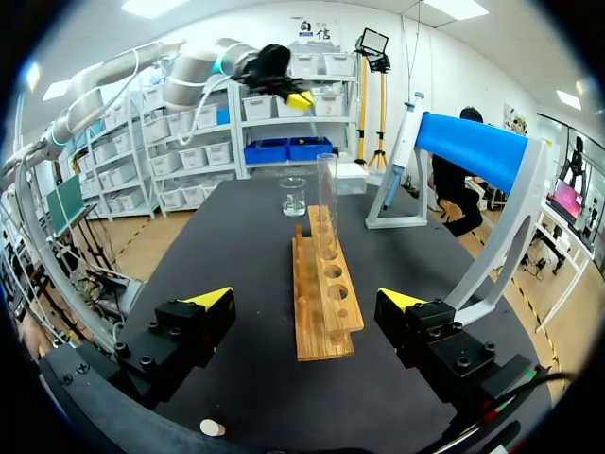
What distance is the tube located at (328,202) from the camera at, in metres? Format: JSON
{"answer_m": 0.202}
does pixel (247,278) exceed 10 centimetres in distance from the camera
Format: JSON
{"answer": true}
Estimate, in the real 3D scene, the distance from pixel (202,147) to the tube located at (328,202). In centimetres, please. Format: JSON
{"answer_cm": 206.6}
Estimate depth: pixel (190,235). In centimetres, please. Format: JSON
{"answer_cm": 43.8}
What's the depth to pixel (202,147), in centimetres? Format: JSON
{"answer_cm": 177.8}
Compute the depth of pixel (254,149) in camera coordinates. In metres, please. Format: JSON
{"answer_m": 1.775}
